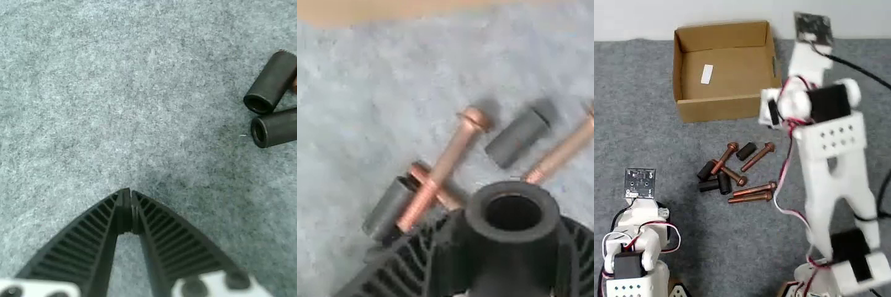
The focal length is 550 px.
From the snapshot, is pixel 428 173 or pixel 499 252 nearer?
pixel 499 252

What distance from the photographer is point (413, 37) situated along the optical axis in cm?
32.3

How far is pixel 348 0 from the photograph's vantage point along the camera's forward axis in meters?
0.29

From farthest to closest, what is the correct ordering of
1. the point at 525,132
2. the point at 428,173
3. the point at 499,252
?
the point at 428,173 > the point at 525,132 > the point at 499,252

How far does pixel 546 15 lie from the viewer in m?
0.30

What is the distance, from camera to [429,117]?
31.9 cm

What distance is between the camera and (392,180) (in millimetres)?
325

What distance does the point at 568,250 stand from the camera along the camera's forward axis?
11.7cm

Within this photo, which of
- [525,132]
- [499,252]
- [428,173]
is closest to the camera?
[499,252]

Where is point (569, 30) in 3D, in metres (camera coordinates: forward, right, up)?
(0.294, 0.067, 0.064)

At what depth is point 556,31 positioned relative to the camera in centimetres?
29.6

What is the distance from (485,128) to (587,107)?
5.6 cm

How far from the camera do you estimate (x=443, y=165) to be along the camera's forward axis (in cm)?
29.8

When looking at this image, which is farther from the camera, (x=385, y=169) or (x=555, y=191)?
(x=385, y=169)

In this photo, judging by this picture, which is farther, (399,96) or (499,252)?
(399,96)

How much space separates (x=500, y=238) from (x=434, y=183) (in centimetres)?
18.6

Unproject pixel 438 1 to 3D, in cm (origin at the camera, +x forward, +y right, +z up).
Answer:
(29.7, -0.4, 7.7)

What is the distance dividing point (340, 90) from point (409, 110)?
4.4cm

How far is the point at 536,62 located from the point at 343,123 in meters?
0.12

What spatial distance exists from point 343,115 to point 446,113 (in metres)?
0.06

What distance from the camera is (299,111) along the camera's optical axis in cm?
34.4

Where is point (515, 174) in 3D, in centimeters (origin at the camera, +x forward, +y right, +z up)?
(30.0, 3.8, -1.4)

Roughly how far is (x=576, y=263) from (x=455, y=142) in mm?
189
